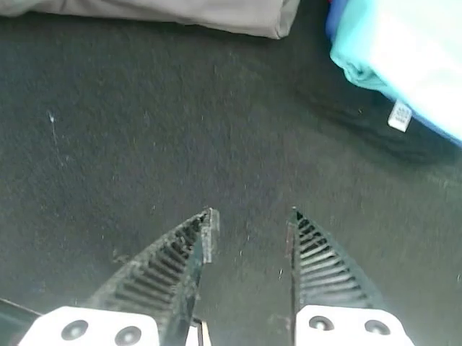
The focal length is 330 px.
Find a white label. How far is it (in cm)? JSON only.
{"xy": [398, 116], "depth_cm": 25.7}
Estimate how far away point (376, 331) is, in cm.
7.5
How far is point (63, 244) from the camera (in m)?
0.268
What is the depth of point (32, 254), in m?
0.267
